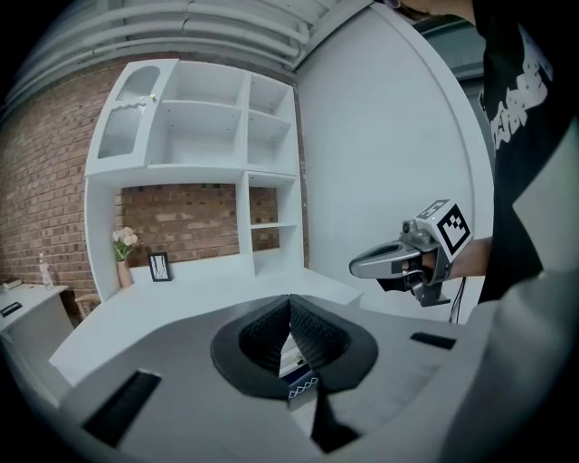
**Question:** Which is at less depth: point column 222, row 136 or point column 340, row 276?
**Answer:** point column 222, row 136

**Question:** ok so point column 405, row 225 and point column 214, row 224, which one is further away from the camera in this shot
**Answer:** point column 214, row 224

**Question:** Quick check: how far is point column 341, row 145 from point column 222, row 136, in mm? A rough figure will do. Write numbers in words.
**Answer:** seven hundred sixty millimetres

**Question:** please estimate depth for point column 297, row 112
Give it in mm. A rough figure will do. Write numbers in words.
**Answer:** one thousand fifty-four millimetres

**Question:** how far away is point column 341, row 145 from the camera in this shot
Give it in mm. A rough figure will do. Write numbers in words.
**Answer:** seven hundred eighty-three millimetres

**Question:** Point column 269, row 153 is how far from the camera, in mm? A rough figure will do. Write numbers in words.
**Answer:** eight hundred forty-seven millimetres

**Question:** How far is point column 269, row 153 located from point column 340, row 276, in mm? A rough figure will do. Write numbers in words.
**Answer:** nine hundred eighty-seven millimetres

